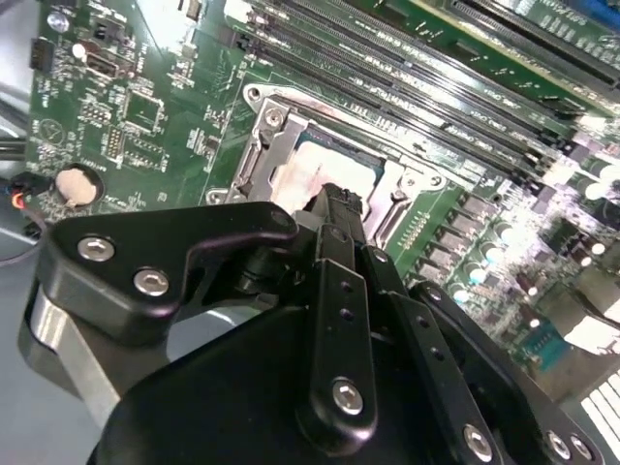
**Question:** Find the distance between the cpu seen at <334, 161> and the camera. Answer in centimeters. A rough figure will do. Answer in a sentence.
**Answer:** The cpu seen at <334, 161> has a depth from the camera of 18 centimeters.

**Question:** For my depth test, please say which of the surface at <512, 117> and the surface at <587, 355> is the farther object. Answer in a sentence.
**Answer:** For the surface at <512, 117> versus the surface at <587, 355>, the deeper object is the surface at <587, 355>.

**Question:** If I drew a straight line from the cover seen at <257, 161> to the cpu seen at <334, 161>, how long would it be? Answer in centimeters. A rough figure will do. Answer in a sentence.
**Answer:** From the cover seen at <257, 161> to the cpu seen at <334, 161> it is 4 centimeters.

